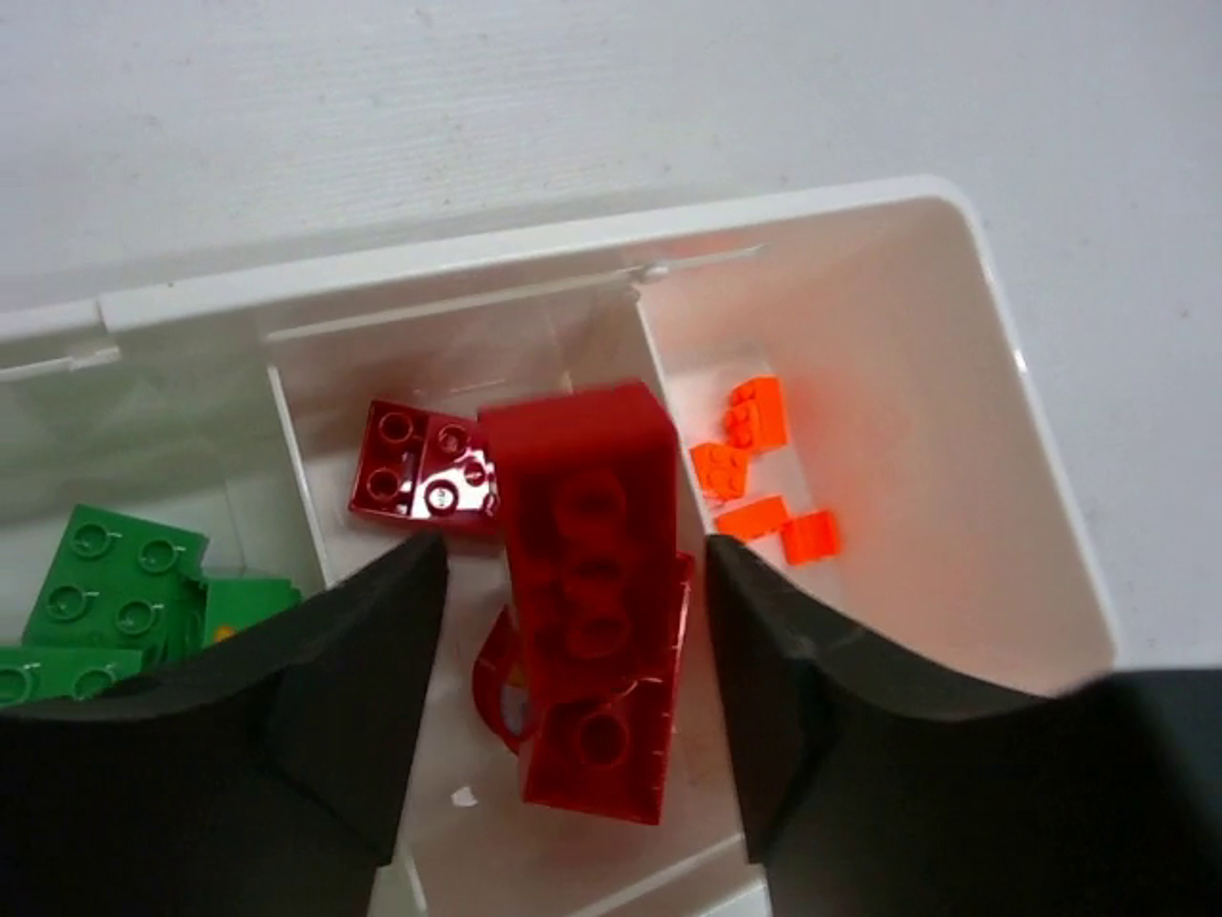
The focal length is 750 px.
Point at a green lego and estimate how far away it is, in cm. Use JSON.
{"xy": [35, 673], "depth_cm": 16.1}
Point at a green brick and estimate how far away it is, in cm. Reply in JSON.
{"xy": [239, 602], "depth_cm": 17.2}
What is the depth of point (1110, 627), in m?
0.184
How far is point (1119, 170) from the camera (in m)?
0.361
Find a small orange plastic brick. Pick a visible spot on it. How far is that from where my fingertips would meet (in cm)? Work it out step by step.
Where the fingertips would meet: pixel (585, 550), depth ≈ 14.9 cm
Small orange plastic brick: pixel (808, 535), depth ≈ 25.8 cm
Ahead = object depth - fingertip depth = 25.8 - 14.9 = 10.9 cm
Right of the fingertips ≈ 7.3 cm
Down from the fingertips ≈ 0.7 cm
Total distance = √(ahead² + right² + down²) = √(10.9² + 7.3² + 0.7²) = 13.1 cm
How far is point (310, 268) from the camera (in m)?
0.137
